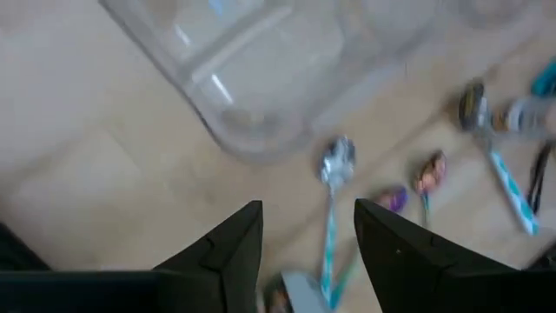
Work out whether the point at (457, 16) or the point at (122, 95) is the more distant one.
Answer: the point at (457, 16)
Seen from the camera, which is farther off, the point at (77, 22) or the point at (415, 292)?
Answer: the point at (77, 22)
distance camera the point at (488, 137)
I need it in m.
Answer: ~0.317m
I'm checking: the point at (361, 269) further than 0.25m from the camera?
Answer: yes
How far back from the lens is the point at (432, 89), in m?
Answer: ~0.298m
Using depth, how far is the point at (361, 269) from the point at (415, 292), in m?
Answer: ~0.270m
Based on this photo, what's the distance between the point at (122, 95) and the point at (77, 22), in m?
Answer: ~0.067m
